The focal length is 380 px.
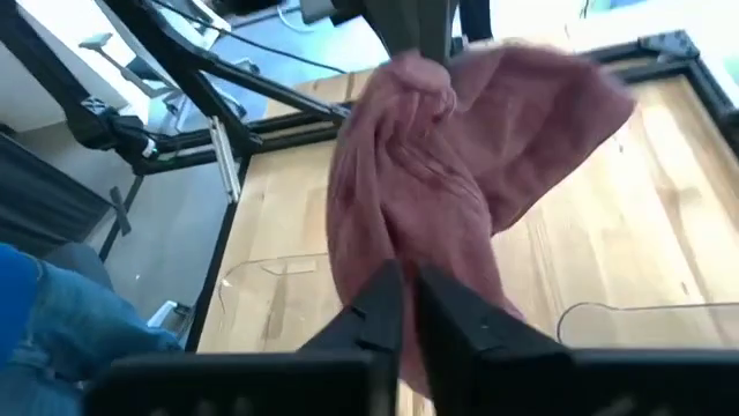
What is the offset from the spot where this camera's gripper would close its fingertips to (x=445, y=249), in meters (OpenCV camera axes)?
(0.012, -0.006, 0.014)

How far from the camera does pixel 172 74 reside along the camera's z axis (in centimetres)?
58.1

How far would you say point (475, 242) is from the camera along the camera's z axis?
4.91 inches

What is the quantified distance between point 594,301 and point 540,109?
0.361 m

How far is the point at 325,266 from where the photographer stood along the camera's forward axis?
1.813ft

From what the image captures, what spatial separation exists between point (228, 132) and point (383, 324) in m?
0.699

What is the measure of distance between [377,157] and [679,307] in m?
0.435

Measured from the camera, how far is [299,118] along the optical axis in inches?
28.95

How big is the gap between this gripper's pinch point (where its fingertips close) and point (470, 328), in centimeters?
4.4

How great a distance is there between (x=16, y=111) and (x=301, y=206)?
325.6 centimetres

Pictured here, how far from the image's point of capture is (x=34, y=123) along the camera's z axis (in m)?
2.772

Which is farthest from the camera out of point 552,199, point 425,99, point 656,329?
point 552,199

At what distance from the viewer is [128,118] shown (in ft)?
2.458

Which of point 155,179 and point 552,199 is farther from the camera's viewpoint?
point 155,179

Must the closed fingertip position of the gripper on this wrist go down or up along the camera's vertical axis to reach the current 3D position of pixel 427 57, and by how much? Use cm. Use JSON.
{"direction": "up", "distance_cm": 7.6}

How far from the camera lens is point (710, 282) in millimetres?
396

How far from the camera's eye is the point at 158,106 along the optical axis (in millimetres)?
2814

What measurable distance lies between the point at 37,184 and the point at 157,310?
92.4cm

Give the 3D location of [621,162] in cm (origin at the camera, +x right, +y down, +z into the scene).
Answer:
(33.3, -6.4, 50.2)

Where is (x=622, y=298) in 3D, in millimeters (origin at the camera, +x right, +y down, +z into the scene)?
(276, 99, 413)

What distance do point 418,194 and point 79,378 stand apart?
2.924 feet

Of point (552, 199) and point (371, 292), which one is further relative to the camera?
point (552, 199)

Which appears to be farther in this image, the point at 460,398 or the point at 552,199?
the point at 552,199

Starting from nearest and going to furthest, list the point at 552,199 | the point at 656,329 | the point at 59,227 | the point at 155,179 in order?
1. the point at 656,329
2. the point at 552,199
3. the point at 59,227
4. the point at 155,179

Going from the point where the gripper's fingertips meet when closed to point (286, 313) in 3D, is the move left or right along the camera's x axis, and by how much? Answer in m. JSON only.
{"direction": "left", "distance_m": 0.136}

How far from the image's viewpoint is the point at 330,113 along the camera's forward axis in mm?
649

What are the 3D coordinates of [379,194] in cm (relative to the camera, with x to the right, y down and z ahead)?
(0.1, -0.5, 12.3)
